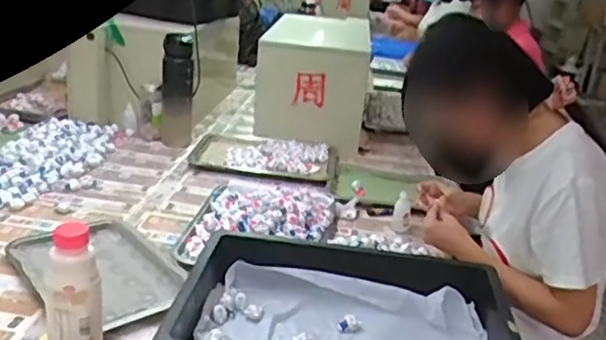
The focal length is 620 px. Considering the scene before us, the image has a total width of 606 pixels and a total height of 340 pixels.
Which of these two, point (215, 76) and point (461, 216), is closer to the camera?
point (461, 216)

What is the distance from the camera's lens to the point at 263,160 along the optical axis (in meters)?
1.483

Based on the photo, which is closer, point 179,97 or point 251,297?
point 251,297

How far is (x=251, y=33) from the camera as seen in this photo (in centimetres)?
256.8

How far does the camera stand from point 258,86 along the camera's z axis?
5.305ft

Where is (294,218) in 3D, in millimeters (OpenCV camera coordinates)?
(-16, 89, 1140)

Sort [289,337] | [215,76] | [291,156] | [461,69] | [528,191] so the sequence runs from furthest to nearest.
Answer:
1. [215,76]
2. [291,156]
3. [461,69]
4. [528,191]
5. [289,337]

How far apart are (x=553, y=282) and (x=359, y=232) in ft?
1.238

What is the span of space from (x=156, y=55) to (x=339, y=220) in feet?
2.098

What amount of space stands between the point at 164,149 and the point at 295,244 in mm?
623

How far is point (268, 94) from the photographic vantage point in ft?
5.290

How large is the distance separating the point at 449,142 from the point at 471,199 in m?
0.126

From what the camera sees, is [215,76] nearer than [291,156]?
No

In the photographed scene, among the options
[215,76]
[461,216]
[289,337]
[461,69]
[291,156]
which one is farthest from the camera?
[215,76]

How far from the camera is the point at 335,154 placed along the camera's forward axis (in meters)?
1.599

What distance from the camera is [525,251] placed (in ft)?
3.346

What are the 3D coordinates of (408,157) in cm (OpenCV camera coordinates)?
(27.4, -3.4, 162.2)

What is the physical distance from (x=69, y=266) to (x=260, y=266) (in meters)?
0.330

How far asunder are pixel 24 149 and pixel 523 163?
99.9 cm

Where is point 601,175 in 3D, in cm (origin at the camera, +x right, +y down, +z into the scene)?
(45.5, 0.8, 94.8)

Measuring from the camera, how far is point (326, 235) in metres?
1.152

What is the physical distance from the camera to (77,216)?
1.176 meters

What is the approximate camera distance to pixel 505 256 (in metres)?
1.069
